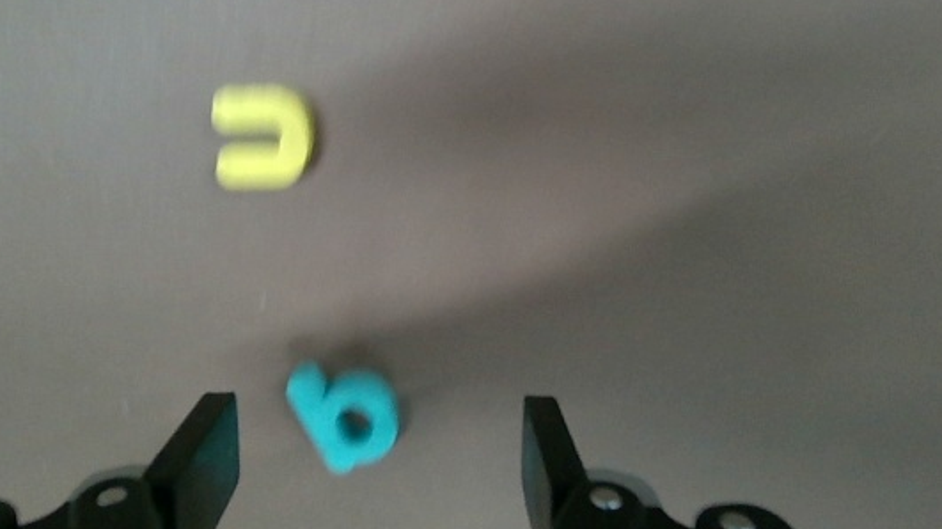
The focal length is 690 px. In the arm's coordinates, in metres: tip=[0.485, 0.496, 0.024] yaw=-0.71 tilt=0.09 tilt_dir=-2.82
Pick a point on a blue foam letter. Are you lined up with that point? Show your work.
Blue foam letter: at (348, 414)
Spot straight below the gripper: (396, 365)
Error right in the image ≈ -0.013 m
Error up in the image ≈ -0.014 m
Image right, in the arm's axes = (cos(yaw), sin(yaw)) = (cos(-0.71), sin(-0.71)) = (0.758, -0.652)
Image up, in the arm's axes = (-sin(yaw), cos(yaw)) = (0.652, 0.758)
Move = error right × image right + error up × image up = -0.013 × (0.758, -0.652) + (-0.014) × (0.652, 0.758) = (-0.019, -0.002) m
New position = tip + move = (0.485, 0.496) + (-0.019, -0.002) = (0.466, 0.494) m
Distance to move = √((-0.019)² + (-0.002)²) = 0.019 m
Lined up (within 0.02 m)? 0.019 < 0.02, so yes
